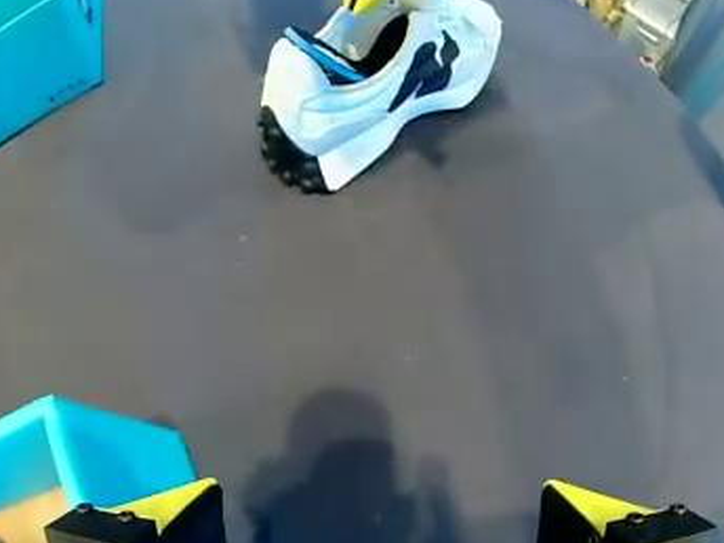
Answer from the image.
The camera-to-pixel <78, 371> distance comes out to 12 inches.
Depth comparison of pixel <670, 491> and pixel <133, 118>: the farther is pixel <133, 118>.
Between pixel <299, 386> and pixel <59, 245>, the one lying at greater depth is pixel <59, 245>.
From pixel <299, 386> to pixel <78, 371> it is 7 inches.
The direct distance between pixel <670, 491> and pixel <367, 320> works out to 11 inches.
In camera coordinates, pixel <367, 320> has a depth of 12 inches.
